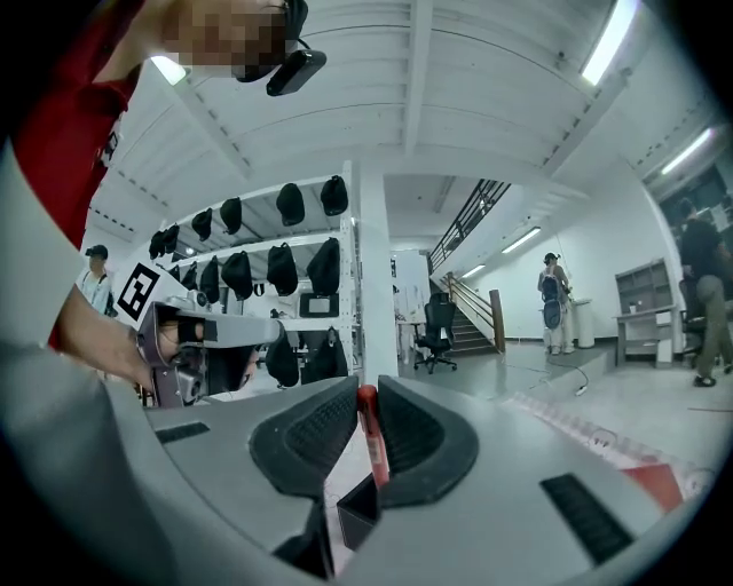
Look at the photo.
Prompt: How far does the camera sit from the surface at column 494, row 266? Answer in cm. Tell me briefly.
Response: Roughly 444 cm from the viewpoint.

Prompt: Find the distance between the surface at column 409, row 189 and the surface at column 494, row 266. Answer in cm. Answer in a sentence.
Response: They're about 329 cm apart.

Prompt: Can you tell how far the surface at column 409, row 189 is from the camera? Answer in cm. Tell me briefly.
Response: About 400 cm from the camera.

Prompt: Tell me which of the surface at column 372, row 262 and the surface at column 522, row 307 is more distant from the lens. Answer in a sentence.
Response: The surface at column 522, row 307 lies farther out.

